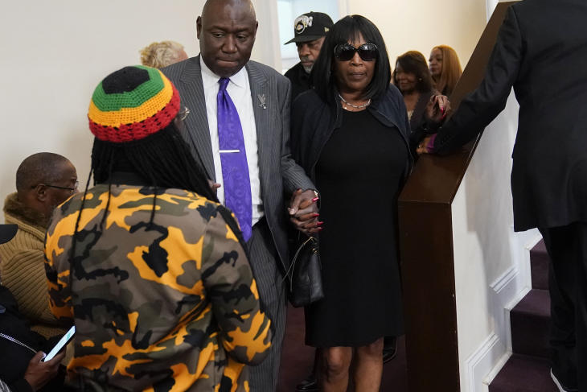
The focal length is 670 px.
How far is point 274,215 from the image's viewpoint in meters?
2.24

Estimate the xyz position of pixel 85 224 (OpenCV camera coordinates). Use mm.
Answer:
(-436, 61, 1400)

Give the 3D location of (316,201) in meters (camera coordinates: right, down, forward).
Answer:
(0.08, 0.02, 2.28)

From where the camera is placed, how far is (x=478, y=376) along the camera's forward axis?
2.74m

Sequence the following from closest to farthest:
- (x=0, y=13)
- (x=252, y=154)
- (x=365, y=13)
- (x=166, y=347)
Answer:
(x=166, y=347)
(x=252, y=154)
(x=0, y=13)
(x=365, y=13)

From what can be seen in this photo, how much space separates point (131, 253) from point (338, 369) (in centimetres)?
141

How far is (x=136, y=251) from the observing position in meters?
1.36

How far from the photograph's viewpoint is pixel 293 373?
3741 mm

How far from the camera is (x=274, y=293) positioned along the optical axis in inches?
89.4

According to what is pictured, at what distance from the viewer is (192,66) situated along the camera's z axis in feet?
7.40

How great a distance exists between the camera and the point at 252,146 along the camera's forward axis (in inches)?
87.9

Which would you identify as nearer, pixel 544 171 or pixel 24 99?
pixel 544 171

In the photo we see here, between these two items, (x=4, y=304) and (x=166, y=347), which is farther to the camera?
(x=4, y=304)

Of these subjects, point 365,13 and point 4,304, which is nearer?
point 4,304

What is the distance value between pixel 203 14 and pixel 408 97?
2.64m

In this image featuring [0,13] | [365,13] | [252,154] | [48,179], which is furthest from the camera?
[365,13]

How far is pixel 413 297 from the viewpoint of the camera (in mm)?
2494

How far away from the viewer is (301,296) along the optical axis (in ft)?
7.64

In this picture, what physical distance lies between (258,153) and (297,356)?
207 centimetres

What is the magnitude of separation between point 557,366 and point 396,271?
0.80m

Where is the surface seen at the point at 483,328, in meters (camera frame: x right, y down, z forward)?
(0.79, 0.54, 2.83)

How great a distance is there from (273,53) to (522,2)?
129 inches

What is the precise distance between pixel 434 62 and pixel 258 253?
3.55 meters
